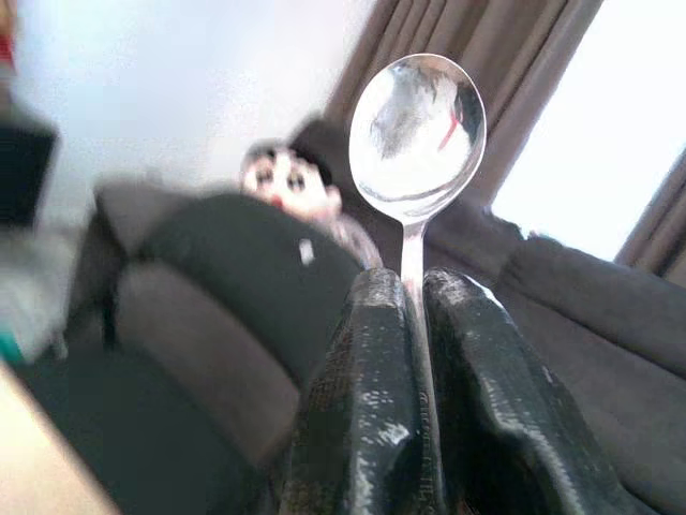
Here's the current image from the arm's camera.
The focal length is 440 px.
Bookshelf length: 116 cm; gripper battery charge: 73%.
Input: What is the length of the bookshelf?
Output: 116 cm
Input: How far into the scene is the spot at pixel 92,238, counting from the camera in inches? Leave out the unit.
Output: 35.2
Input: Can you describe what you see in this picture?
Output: A shiny metal spoon is held upright between two black gripper fingers, with a blurry dark sofa, a doll-like figure with a round face, and brown curtains beside a bright window behind it.
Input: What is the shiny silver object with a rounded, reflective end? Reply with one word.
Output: Spoon
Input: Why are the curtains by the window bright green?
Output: The curtains aren't bright green; they are brown.
